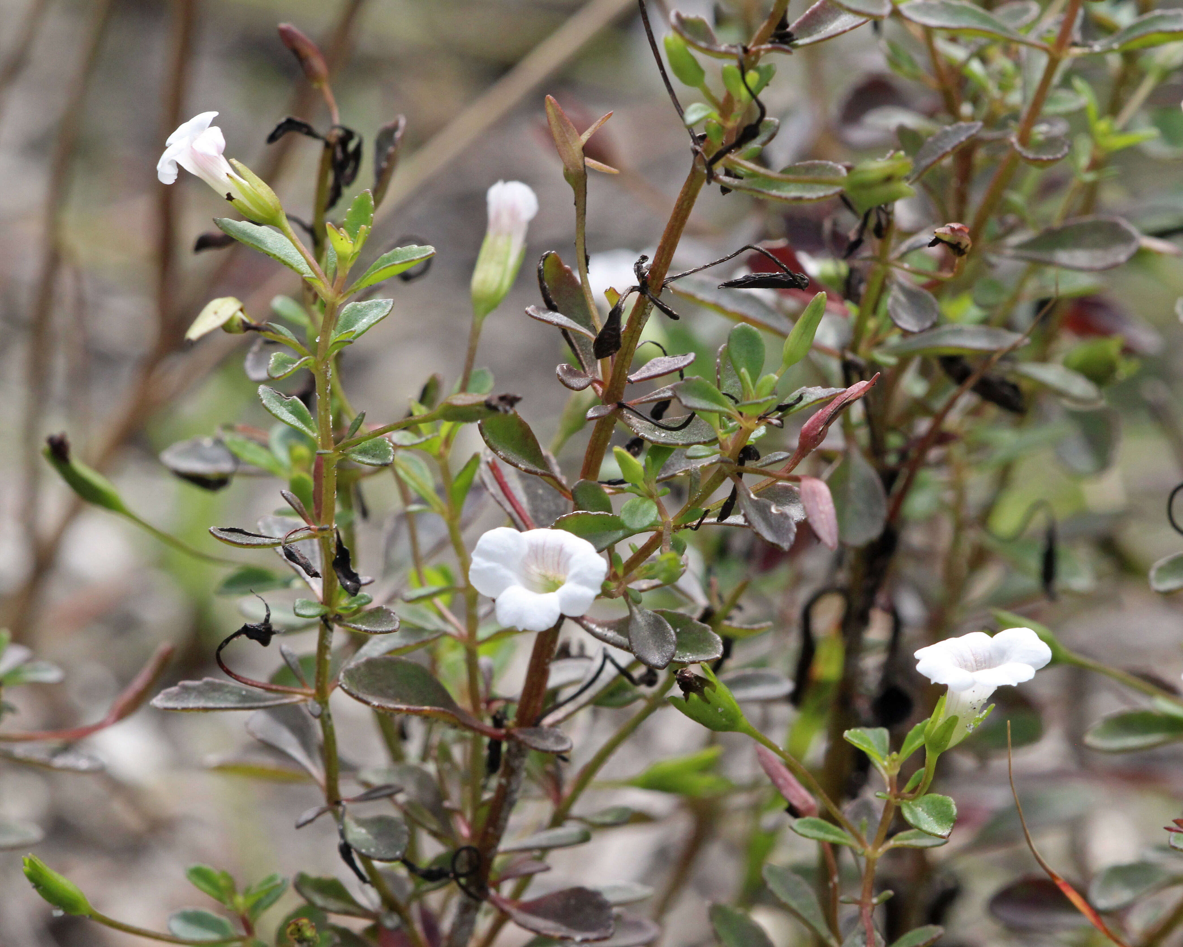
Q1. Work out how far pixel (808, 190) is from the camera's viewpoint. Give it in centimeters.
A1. 11.3 cm

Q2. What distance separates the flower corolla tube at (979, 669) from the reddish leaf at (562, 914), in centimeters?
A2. 3.6 cm

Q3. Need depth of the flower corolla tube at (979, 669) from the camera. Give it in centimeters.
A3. 11.3 cm

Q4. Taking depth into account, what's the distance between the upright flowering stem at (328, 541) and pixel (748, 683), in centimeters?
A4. 4.2 cm

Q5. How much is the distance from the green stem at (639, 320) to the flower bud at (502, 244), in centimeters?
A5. 2.1 cm

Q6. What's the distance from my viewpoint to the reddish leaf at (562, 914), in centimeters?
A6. 12.4 cm

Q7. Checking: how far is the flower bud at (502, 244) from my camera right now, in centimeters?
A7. 12.7 cm

